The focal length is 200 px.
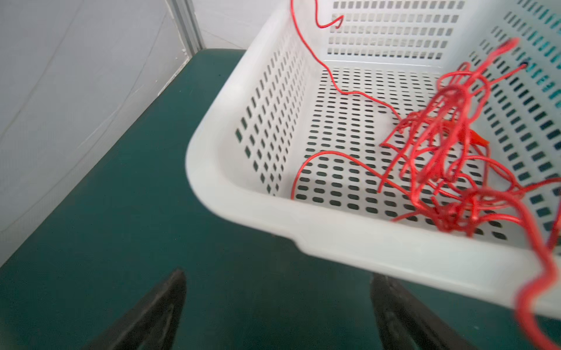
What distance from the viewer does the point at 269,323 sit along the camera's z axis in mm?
139

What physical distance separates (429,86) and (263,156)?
267 mm

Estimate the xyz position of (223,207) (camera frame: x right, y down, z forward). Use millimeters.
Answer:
(-21, 15, 78)

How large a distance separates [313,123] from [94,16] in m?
0.309

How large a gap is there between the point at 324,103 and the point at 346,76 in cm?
7.0

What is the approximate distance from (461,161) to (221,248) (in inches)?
8.82

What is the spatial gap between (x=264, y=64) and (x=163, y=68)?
0.312 m

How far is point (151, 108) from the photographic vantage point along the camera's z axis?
0.304m

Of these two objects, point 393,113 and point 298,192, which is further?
point 393,113

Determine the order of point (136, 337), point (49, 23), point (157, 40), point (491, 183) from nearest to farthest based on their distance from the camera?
1. point (136, 337)
2. point (491, 183)
3. point (49, 23)
4. point (157, 40)

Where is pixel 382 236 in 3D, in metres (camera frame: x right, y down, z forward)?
(0.036, 0.022, 0.066)

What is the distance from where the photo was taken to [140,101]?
13.17 inches

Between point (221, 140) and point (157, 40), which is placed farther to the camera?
point (157, 40)

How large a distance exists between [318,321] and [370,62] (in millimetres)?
327

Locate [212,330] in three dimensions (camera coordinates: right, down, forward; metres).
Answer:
(-0.045, 0.108, 0.140)

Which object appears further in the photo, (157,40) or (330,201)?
(157,40)

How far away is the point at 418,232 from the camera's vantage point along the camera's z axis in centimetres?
6.6

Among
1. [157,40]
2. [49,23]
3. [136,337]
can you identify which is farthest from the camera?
[157,40]

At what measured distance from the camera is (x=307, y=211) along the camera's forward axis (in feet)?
0.240

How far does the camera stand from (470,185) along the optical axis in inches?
7.13

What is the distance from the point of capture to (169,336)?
8.1cm

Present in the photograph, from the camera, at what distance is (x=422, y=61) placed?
293 millimetres

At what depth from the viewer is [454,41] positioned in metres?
0.270
